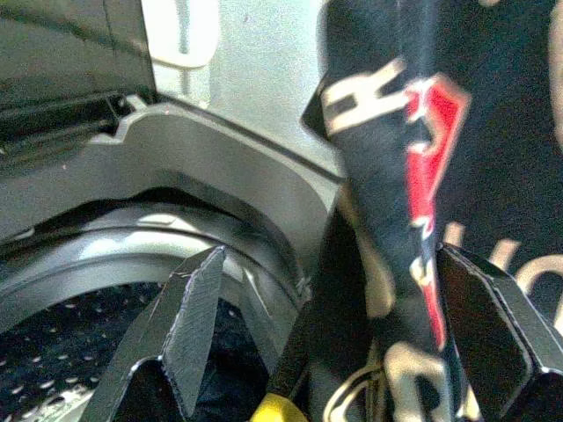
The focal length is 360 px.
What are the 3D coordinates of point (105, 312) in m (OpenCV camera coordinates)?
(-0.205, 0.118, 0.410)

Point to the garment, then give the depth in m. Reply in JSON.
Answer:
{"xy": [414, 201], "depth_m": 0.084}

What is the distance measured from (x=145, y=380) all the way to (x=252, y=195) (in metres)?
0.29

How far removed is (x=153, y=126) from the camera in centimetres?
35.4

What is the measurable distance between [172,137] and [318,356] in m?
0.30

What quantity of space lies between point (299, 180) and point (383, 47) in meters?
0.25

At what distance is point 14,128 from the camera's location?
292 mm

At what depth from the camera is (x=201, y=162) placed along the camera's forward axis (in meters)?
0.37

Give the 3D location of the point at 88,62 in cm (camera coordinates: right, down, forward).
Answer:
(-18.0, -13.5, 33.0)

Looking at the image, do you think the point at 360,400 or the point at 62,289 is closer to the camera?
the point at 360,400

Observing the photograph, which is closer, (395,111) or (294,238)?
(395,111)

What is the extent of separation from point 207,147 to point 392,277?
30.4 centimetres

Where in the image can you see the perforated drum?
[79,352]

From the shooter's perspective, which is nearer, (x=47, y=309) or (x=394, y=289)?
(x=394, y=289)

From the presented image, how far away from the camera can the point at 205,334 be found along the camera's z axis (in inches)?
3.57

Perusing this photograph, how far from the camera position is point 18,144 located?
0.938ft

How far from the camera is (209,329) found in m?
0.09

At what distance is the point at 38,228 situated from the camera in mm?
344

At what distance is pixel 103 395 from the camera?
6.4 centimetres
